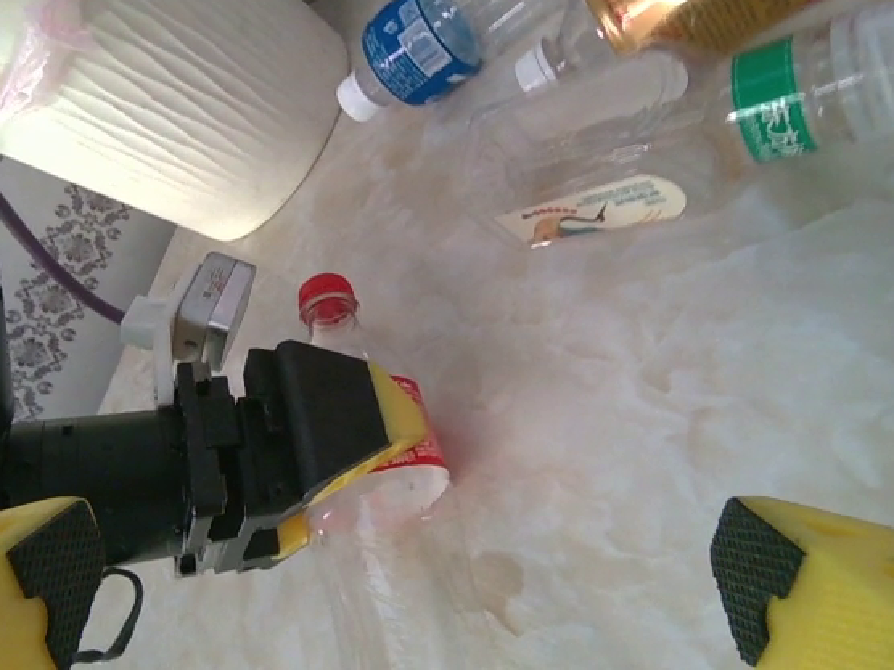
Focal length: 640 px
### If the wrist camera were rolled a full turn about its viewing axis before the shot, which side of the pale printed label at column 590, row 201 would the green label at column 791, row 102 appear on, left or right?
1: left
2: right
2

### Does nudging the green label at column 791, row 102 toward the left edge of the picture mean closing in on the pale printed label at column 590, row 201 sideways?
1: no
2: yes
2

